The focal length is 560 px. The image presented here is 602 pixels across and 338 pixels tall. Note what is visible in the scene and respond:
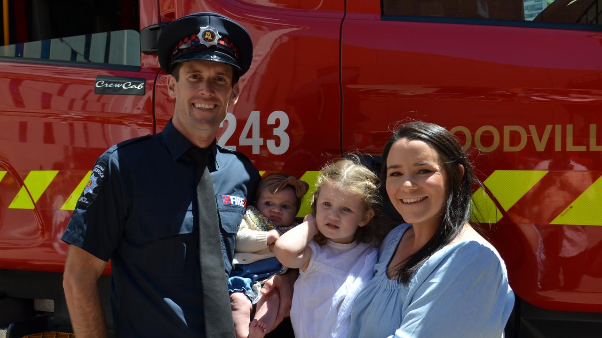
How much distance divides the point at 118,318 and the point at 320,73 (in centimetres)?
111

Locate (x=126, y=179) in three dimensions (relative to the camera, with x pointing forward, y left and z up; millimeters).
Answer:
(1693, 525, -30)

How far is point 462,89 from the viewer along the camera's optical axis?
2.01 metres

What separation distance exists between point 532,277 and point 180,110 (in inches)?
52.6

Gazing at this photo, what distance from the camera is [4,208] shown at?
2.31m

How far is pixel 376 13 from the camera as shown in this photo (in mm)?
2162

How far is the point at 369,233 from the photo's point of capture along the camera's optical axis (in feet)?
6.43

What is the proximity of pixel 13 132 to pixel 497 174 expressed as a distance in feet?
6.24

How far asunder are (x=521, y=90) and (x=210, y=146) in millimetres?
1100

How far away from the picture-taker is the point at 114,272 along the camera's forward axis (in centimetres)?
174

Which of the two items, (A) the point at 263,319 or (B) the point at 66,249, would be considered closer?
(A) the point at 263,319

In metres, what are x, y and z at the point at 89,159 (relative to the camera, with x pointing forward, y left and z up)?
(2.23, 0.84, 0.04)

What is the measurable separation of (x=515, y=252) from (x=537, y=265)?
0.08 m

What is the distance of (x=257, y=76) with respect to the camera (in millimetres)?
2158

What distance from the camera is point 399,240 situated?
5.96 feet

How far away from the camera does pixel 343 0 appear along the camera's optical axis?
2186mm

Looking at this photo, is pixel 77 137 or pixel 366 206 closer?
pixel 366 206

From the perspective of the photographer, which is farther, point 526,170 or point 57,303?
point 57,303

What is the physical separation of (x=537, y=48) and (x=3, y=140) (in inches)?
83.2

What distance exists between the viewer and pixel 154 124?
223cm

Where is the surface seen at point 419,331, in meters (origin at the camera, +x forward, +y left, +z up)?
(1.44, -0.31, -0.42)
